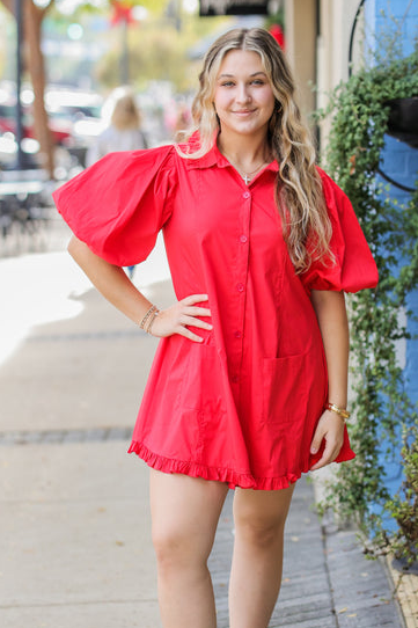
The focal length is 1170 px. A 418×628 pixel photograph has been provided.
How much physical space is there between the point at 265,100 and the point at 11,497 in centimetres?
314

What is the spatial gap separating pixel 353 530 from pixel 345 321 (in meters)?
1.87

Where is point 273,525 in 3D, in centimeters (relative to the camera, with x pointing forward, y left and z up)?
(329, -18, -60)

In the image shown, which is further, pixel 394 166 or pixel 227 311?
pixel 394 166

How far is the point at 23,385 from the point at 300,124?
513 centimetres

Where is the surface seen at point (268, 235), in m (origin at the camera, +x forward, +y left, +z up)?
(3.02, -0.15, 0.20)

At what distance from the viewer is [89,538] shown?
5.06 m

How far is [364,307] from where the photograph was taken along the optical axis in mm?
4314

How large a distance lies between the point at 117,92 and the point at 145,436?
890 cm

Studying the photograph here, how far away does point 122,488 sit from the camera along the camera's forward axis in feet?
18.9

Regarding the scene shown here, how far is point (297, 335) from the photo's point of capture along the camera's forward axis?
3.11 m

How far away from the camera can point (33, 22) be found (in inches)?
939

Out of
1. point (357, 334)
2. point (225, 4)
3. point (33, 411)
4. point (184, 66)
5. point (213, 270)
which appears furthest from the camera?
point (184, 66)

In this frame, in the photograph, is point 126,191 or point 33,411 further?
point 33,411

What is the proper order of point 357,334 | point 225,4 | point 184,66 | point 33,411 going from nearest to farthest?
point 357,334 → point 33,411 → point 225,4 → point 184,66

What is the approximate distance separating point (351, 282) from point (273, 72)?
0.58m

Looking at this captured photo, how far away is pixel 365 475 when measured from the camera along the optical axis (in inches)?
176

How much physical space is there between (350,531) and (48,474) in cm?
178

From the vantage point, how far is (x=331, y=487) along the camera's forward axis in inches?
180

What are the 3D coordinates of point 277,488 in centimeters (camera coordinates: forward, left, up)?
(307, -18, -46)

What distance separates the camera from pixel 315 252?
3.07m

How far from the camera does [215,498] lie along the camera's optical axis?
3.08m
